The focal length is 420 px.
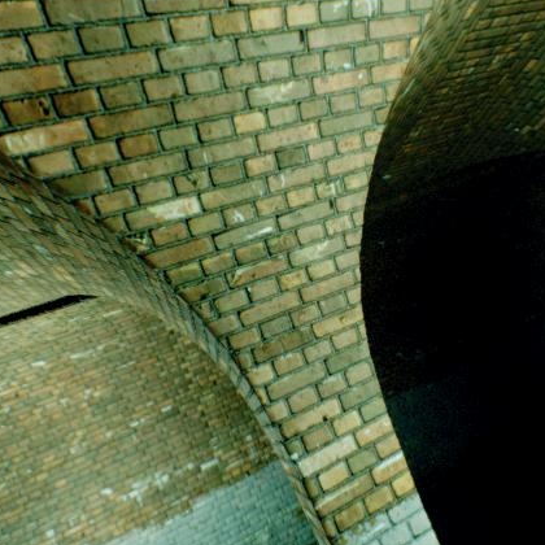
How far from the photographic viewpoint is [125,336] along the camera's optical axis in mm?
5723

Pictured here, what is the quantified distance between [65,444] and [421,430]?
5.46m

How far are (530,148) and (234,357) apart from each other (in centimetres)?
455

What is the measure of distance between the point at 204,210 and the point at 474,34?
2.60 metres

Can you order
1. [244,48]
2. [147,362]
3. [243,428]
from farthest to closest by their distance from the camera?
[243,428] → [147,362] → [244,48]

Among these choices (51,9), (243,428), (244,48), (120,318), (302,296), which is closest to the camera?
(51,9)

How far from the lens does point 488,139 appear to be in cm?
455

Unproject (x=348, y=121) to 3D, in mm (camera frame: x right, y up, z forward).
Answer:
(378, 733, 1998)

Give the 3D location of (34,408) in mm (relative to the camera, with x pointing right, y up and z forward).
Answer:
(-3036, -1765, 5784)

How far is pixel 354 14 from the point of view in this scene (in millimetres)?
1828

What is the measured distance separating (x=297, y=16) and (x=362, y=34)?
327mm

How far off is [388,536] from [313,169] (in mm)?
1750

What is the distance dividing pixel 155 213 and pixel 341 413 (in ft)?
4.10

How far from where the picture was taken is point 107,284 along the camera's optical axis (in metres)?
2.88

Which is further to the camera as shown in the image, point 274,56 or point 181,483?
point 181,483

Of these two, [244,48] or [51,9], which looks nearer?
[51,9]

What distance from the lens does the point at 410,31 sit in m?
1.95

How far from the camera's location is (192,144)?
1808mm

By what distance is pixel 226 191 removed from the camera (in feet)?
6.23

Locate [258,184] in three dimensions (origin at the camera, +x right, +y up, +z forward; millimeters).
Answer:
(-51, 401, 1937)

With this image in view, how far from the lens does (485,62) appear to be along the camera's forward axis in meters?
3.37

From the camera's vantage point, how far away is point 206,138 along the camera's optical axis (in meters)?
1.82

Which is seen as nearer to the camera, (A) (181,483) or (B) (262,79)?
(B) (262,79)
